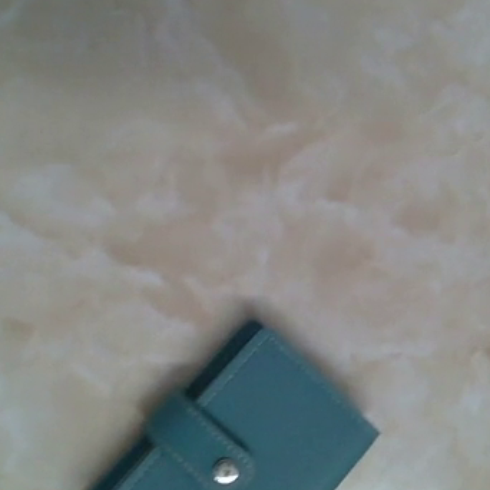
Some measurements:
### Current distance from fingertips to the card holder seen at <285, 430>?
Around 13.9cm

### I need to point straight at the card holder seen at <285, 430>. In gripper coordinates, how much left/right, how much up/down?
Right: 1.3cm, down: 9.5cm

